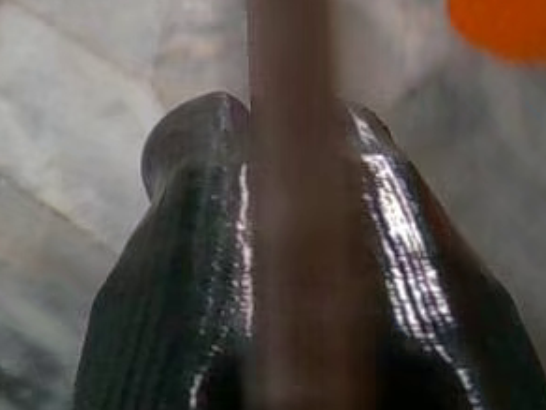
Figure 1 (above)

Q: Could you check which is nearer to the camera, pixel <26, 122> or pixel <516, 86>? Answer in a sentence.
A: Pixel <26, 122> is in front.
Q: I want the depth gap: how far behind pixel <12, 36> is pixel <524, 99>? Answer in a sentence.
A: My estimate is 0.122 meters.
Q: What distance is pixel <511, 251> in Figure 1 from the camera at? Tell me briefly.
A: 0.829 meters.
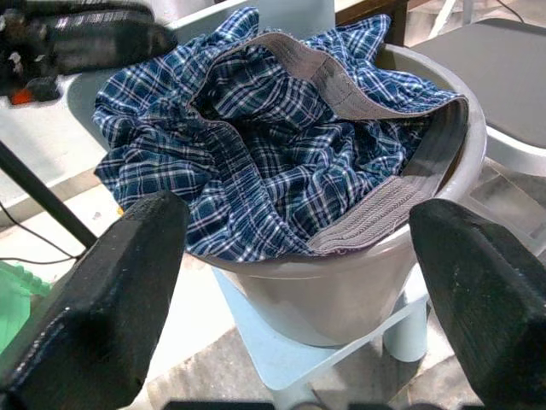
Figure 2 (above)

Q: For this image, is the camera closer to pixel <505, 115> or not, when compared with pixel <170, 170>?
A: No
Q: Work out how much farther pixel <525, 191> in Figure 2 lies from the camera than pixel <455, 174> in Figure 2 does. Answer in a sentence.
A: I'd say 0.689 meters.
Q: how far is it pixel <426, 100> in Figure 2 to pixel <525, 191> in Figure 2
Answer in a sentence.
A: It's about 0.882 meters.
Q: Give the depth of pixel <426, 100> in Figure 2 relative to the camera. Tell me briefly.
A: Depth: 0.250 meters.
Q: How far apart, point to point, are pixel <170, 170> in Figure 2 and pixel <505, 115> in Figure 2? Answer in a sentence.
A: It comes to 0.502 meters.
